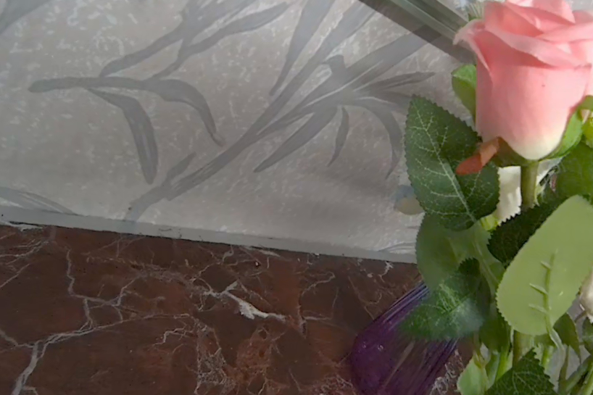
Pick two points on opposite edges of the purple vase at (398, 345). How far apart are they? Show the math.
True size ~ 10.3 cm
Edge pixels: (376, 318), (431, 387)
Size in pixels = sqrt((431 - 376)**2 + (387 - 318)**2) = 88 px
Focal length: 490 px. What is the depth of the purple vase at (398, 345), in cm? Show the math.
Distance = focal length * true size / size in pixels = 490 * 10.3 / 88 = 57.4 cm
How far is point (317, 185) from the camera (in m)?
0.739
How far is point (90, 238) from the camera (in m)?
0.539
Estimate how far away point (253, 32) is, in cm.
54.3
